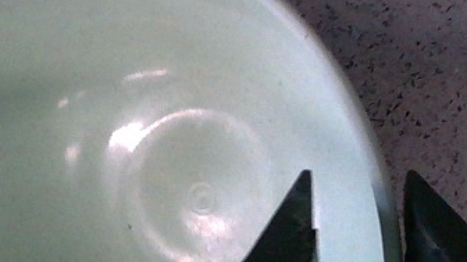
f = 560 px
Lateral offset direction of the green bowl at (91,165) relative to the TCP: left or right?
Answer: left
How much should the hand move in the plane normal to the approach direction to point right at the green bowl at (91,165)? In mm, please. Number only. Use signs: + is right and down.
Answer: [-70, 40]
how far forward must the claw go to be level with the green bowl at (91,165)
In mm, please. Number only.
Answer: 51
